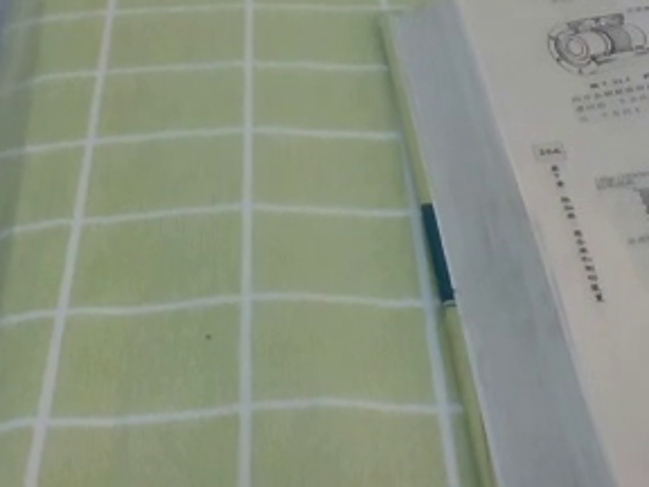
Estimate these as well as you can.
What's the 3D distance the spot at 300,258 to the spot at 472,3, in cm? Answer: Approx. 14.1 centimeters
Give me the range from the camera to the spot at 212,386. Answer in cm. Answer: Approx. 35.3 centimeters
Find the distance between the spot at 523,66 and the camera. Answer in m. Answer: Approx. 0.447 meters
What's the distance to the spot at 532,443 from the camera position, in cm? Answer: Approx. 32.7 centimeters
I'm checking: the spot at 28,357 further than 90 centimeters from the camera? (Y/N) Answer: N
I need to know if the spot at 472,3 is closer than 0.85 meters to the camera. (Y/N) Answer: Y
